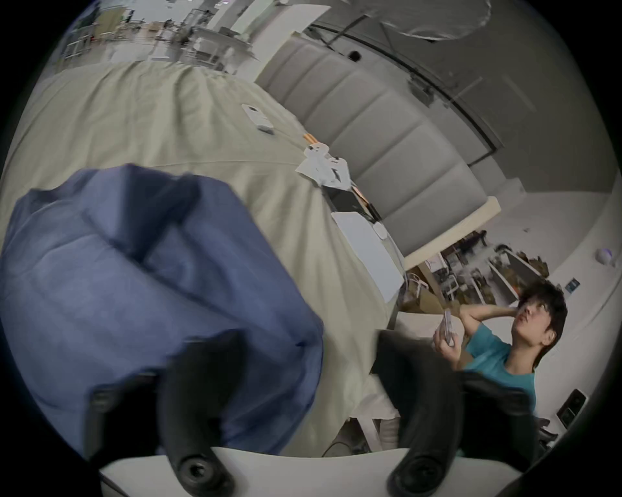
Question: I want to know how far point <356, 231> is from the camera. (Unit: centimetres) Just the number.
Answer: 38.2

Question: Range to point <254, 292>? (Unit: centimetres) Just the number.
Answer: 13.7

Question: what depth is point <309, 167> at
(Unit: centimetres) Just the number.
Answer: 41.1

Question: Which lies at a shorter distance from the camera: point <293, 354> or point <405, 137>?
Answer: point <293, 354>

